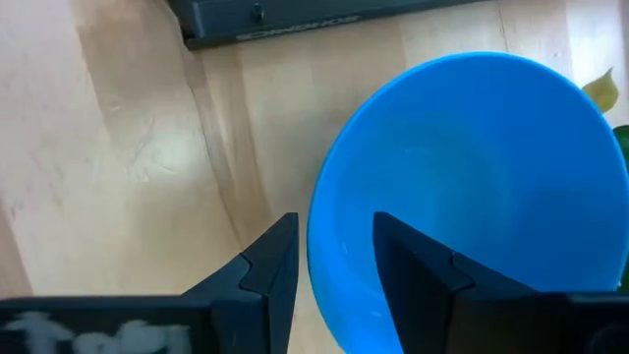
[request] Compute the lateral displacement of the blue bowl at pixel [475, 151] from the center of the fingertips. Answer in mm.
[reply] My estimate is 62 mm to the right.
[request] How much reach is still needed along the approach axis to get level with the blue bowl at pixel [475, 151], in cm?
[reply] 4.2 cm more.
